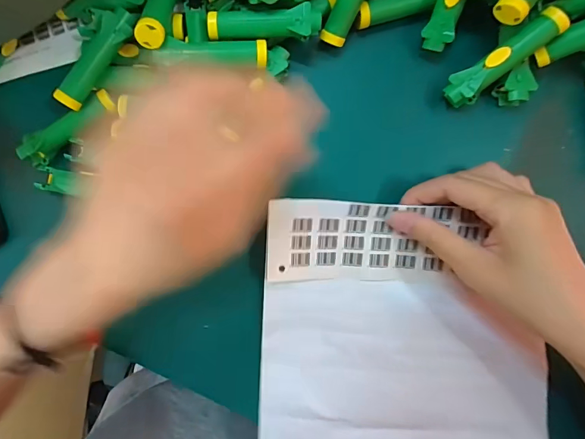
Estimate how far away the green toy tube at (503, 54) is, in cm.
26.2
